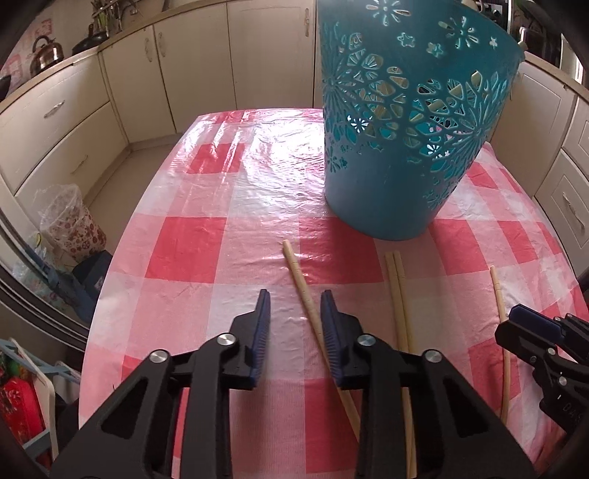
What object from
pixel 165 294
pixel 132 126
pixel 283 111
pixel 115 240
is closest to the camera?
pixel 165 294

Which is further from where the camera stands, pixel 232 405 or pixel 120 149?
pixel 120 149

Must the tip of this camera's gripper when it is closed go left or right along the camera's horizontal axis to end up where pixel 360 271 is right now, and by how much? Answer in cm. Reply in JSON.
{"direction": "right", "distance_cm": 4.4}

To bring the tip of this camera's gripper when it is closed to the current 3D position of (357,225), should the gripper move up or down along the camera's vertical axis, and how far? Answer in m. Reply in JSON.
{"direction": "up", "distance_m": 0.044}

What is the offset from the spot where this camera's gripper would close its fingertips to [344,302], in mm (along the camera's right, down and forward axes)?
(31, 3, -2)

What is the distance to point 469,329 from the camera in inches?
4.34

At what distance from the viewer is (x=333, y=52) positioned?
0.083 metres

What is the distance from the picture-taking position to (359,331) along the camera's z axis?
0.284 feet

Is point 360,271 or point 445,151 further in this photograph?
point 360,271

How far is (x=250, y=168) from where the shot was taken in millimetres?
205

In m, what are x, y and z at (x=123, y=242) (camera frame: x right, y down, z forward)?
(-0.135, 0.003, 0.144)

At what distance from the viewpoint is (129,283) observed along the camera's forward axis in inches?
4.97

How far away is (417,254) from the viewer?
150 mm

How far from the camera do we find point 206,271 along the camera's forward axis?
0.455 feet

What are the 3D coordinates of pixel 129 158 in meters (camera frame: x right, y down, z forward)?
(-0.999, -0.490, 1.050)

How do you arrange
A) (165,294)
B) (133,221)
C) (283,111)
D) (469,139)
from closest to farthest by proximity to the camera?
(469,139)
(165,294)
(133,221)
(283,111)

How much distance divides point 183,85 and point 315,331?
119.5cm

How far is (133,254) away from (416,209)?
0.203 meters

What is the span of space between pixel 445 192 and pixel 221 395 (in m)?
0.155

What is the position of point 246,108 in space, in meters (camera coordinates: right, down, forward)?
(-0.228, -0.636, 0.957)

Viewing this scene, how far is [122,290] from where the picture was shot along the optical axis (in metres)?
0.122

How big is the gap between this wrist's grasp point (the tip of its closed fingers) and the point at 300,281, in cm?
1.1

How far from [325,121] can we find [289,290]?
108mm

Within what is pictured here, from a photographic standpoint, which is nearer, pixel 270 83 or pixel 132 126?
pixel 270 83

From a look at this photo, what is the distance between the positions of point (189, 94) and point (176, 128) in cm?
22.7

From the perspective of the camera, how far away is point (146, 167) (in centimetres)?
97.4

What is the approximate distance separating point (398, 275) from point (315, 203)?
84 mm
